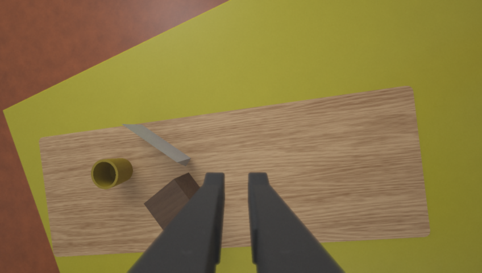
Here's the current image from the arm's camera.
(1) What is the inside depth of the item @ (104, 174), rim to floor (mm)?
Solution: 35 mm.
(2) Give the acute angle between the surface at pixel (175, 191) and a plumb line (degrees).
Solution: 90 deg.
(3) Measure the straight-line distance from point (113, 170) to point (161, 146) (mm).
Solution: 106 mm.
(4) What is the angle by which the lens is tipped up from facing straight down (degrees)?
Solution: 10 deg.
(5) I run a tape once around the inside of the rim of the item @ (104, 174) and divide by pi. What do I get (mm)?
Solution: 37 mm.
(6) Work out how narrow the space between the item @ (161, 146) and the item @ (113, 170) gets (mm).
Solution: 45 mm.
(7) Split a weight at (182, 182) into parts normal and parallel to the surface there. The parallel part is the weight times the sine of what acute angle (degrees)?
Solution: 90 deg.
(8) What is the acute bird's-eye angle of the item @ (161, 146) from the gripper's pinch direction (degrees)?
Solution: 32 deg.
